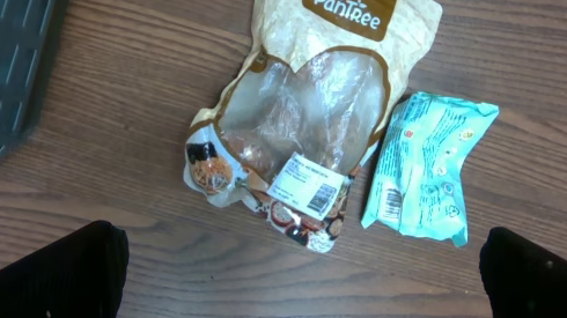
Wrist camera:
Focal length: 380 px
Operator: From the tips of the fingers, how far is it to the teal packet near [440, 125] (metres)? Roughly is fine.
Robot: 0.22 m
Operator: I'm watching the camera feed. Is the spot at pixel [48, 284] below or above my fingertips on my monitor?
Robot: below
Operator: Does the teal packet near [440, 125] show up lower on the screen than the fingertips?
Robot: no
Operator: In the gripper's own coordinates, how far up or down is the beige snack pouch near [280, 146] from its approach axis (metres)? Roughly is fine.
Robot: 0.07 m down
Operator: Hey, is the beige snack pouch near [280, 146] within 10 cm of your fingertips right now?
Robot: no
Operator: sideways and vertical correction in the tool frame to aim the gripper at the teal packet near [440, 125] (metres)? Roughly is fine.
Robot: 0.11 m right, 0.06 m down
